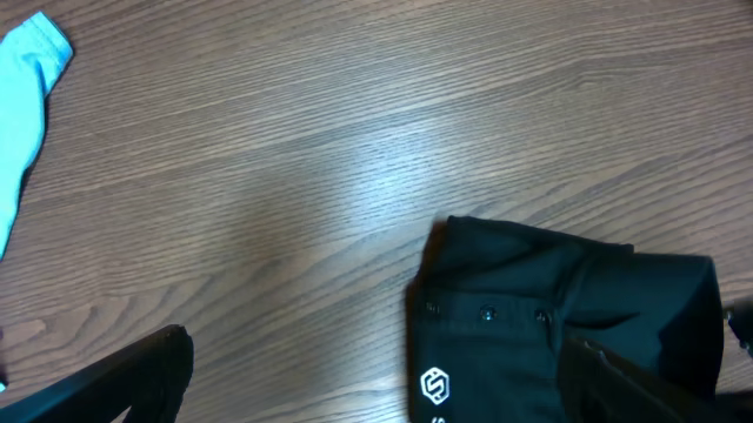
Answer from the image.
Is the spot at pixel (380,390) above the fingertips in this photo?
no
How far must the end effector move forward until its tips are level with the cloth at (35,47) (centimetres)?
23.4 cm
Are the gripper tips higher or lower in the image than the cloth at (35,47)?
lower
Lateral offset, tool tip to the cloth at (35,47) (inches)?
10.0 in left
